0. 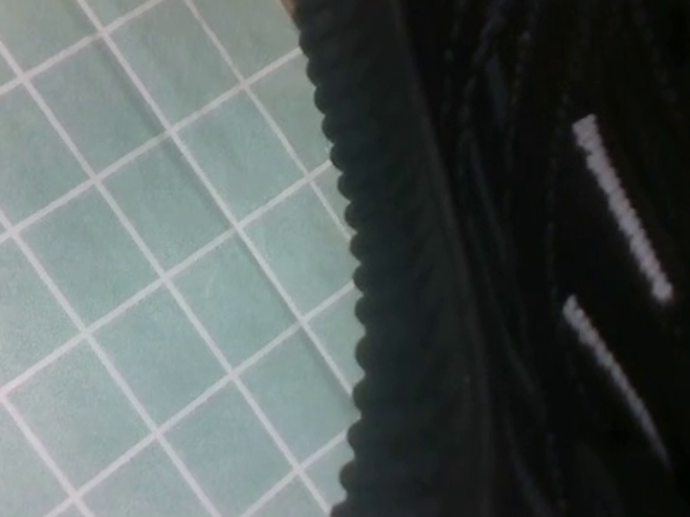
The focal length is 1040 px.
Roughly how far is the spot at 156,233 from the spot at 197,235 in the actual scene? The distance from the spot at 156,233 to the spot at 197,235 is 18 millimeters.
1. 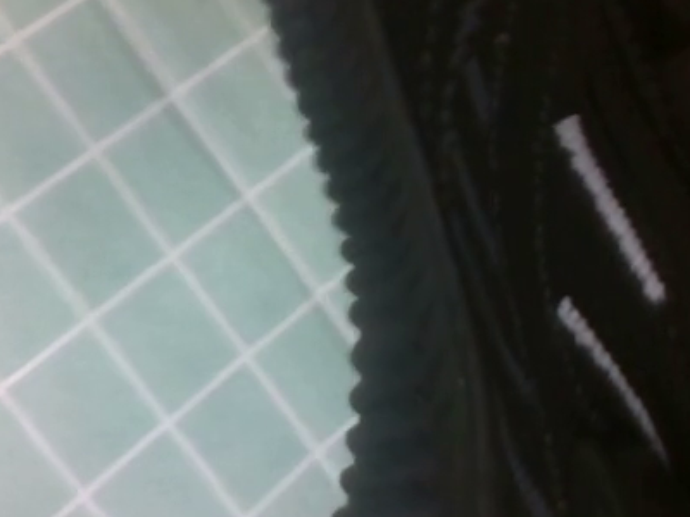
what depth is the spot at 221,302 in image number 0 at The distance from the camera to the spot at 221,302 in image number 0 is 433 millimeters.
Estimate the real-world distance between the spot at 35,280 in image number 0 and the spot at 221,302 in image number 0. The distance from the spot at 35,280 in image number 0 to the spot at 221,302 in image number 0 is 77 millimeters.
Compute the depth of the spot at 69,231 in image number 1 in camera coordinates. Seen from the camera, the spot at 69,231 in image number 1 lies at a depth of 382 millimeters.
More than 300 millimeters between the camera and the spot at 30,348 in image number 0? Yes.
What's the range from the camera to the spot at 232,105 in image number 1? The spot at 232,105 in image number 1 lies at roughly 416 millimeters from the camera.
